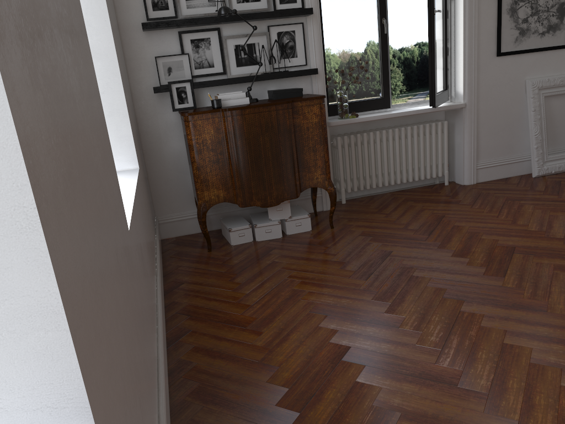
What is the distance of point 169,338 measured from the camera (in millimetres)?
2926

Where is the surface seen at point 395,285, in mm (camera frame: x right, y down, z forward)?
(760, 419, 3280)

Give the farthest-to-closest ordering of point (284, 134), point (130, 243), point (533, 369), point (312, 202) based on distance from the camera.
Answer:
point (312, 202)
point (284, 134)
point (533, 369)
point (130, 243)

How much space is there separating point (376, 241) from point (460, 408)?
2112mm

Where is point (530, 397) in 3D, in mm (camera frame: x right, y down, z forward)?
(1067, 753, 2105)

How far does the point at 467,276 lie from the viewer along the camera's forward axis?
10.8 feet

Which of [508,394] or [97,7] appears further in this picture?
[97,7]

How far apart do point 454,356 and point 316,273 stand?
53.1 inches

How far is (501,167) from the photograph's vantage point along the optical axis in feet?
18.2

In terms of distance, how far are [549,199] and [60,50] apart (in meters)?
4.65

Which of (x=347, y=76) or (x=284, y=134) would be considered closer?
(x=284, y=134)

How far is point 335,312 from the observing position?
3008 mm

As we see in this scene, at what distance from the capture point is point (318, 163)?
432 cm

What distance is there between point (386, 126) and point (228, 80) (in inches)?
78.4

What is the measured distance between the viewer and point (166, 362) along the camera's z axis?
8.71ft

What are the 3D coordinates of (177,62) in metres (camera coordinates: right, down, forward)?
(-0.93, -1.43, 4.36)

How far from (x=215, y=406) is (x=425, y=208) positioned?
10.5 feet

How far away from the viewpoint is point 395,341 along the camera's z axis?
2633 mm

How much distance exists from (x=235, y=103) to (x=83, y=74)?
8.90 ft

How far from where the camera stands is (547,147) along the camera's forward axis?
5462 millimetres

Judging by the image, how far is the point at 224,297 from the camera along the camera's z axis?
338 cm

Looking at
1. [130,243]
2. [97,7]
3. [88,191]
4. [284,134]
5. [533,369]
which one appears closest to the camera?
[88,191]

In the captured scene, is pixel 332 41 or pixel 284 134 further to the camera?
pixel 332 41
